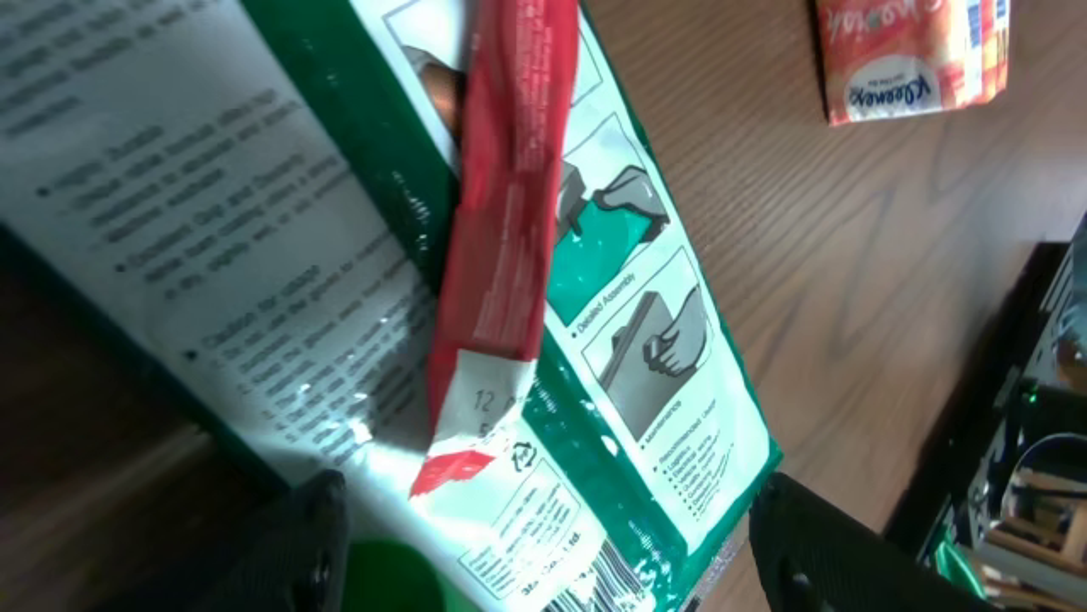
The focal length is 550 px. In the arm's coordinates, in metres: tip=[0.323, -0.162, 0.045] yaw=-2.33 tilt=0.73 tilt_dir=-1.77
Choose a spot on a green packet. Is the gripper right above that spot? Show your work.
Green packet: pixel (228, 130)
Spot straight below the gripper: (447, 446)
Offset right in the image ≈ -0.040 m
Offset up in the image ≈ 0.064 m
Image right, in the arm's axes = (cos(yaw), sin(yaw)) = (cos(-2.33), sin(-2.33)) = (-0.688, -0.725)
Image up, in the arm's axes = (-sin(yaw), cos(yaw)) = (0.725, -0.688)
Move = offset right × image right + offset up × image up = -0.040 × (-0.688, -0.725) + 0.064 × (0.725, -0.688) = (0.074, -0.015) m
Goal = tip + move = (0.323, -0.162) + (0.074, -0.015) = (0.397, -0.177) m
Length of the move = √(0.074² + (-0.015)²) = 0.076 m
Lined up (within 0.02 m)? 0.076 ≥ 0.02, so no
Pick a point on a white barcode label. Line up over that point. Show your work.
White barcode label: pixel (602, 585)
Spot straight below the gripper: (447, 446)
Offset right in the image ≈ 0.056 m
Offset up in the image ≈ -0.057 m
Image right, in the arm's axes = (cos(yaw), sin(yaw)) = (cos(-2.33), sin(-2.33)) = (-0.688, -0.725)
Image up, in the arm's axes = (-sin(yaw), cos(yaw)) = (0.725, -0.688)
Move = offset right × image right + offset up × image up = 0.056 × (-0.688, -0.725) + (-0.057) × (0.725, -0.688) = (-0.080, -0.001) m
Goal = tip + move = (0.323, -0.162) + (-0.080, -0.001) = (0.243, -0.163) m
Length of the move = √((-0.080)² + (-0.001)²) = 0.080 m
Lined up already (within 0.02 m)? 0.080 ≥ 0.02, so no
